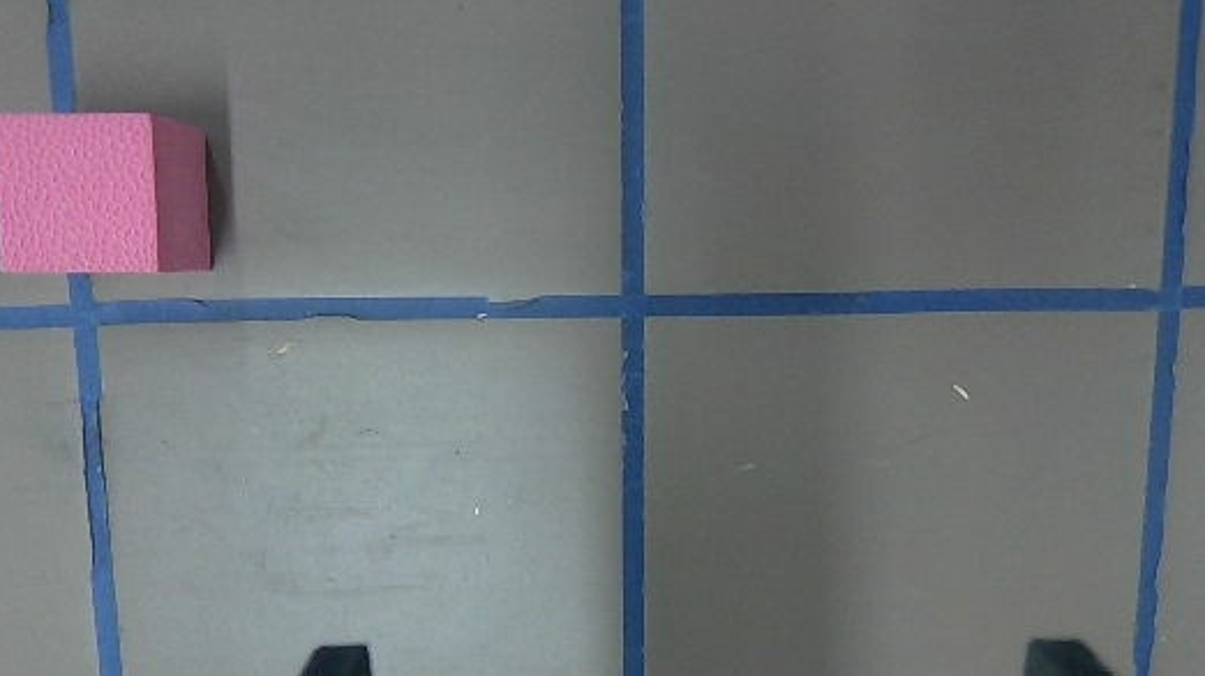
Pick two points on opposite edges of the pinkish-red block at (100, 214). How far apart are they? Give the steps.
Physical size ≈ 5.8 cm
Opposite edges: (100, 114), (100, 271)
Size in the image = 271 - 114 = 157 px
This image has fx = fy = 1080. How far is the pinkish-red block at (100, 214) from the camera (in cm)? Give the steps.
Depth = focal length · physical size / size in the image = 1080 · 5.8 / 157 = 39.9 cm
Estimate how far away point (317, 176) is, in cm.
46.4
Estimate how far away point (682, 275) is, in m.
0.475
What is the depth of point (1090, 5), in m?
0.461
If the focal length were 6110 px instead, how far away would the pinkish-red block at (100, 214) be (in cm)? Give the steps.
Depth = focal length · physical size / size in the image = 6110 · 5.8 / 157 = 225.7 cm
